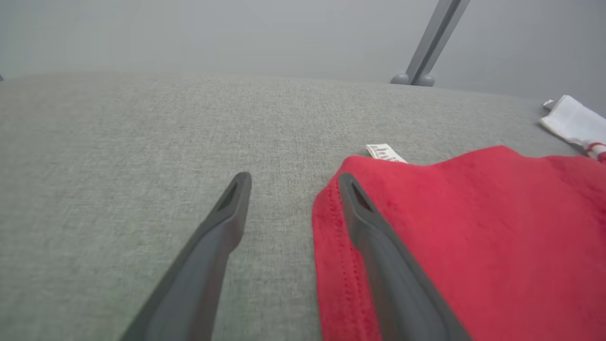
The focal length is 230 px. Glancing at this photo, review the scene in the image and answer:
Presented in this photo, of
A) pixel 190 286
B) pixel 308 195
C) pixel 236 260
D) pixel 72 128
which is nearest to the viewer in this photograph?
pixel 190 286

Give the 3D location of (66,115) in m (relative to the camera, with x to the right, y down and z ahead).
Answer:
(-0.182, -0.036, 0.170)

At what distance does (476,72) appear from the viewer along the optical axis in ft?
1.77

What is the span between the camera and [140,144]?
0.15 m

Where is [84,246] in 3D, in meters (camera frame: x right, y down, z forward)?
(-0.102, 0.039, 0.103)

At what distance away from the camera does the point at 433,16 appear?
450 mm

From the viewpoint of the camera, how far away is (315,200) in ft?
0.42

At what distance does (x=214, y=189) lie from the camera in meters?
0.13

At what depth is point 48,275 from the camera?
0.09 m

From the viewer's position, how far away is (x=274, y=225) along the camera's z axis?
0.12m

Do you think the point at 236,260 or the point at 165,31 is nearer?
the point at 236,260

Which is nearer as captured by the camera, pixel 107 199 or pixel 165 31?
pixel 107 199

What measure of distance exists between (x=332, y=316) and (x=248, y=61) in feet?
1.65

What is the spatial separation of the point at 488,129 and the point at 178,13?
1.691ft

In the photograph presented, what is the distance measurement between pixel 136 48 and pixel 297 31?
33.2 centimetres

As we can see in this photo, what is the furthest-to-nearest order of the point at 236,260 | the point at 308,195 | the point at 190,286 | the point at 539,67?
the point at 539,67, the point at 308,195, the point at 236,260, the point at 190,286

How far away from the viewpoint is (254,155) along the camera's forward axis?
15.4 cm

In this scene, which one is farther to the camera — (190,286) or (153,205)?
(153,205)

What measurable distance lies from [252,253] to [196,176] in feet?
0.20

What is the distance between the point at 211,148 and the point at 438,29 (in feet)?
1.75

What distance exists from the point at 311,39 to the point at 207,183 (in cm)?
42.5

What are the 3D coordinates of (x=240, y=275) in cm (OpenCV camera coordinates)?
(-2.8, 5.0, 10.1)

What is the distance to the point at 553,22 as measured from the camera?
451mm
